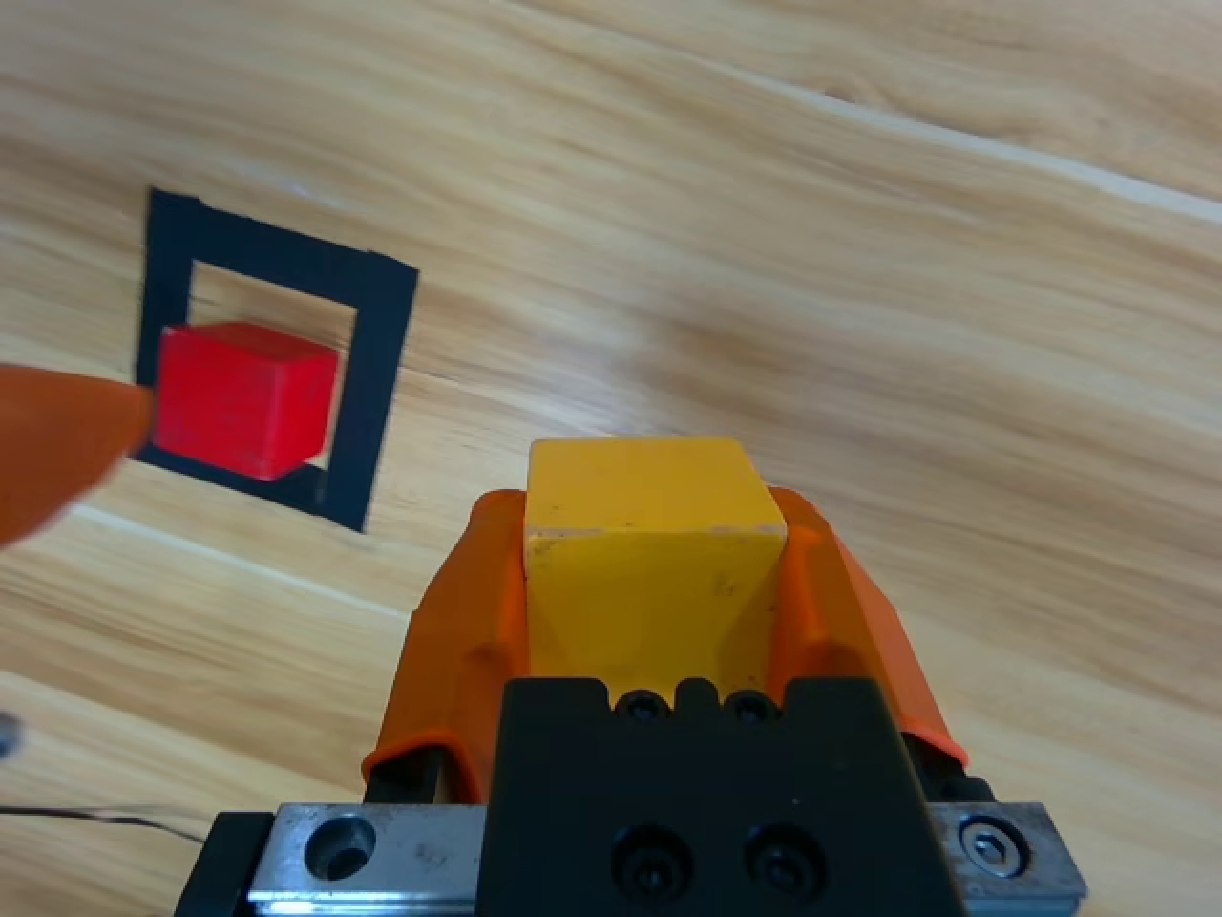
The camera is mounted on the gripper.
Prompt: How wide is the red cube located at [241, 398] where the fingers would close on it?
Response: 5.6cm

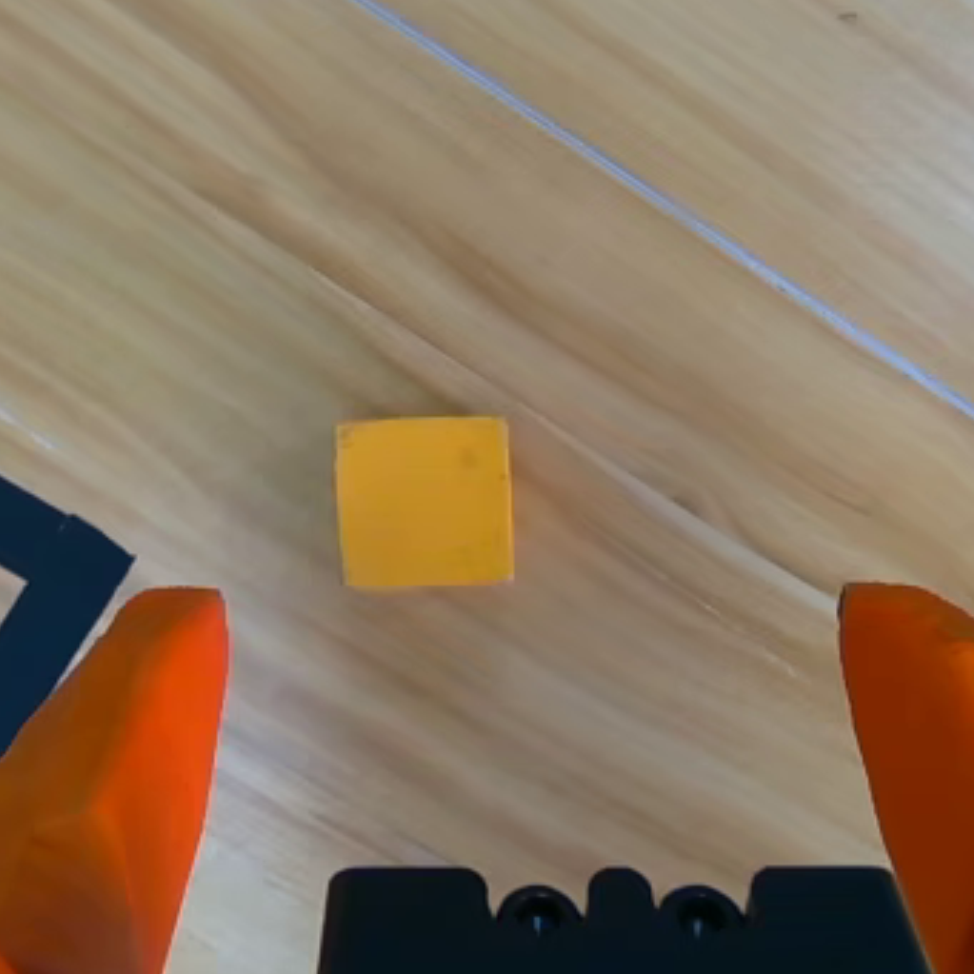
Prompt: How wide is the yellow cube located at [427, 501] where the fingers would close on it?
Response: 4.0cm

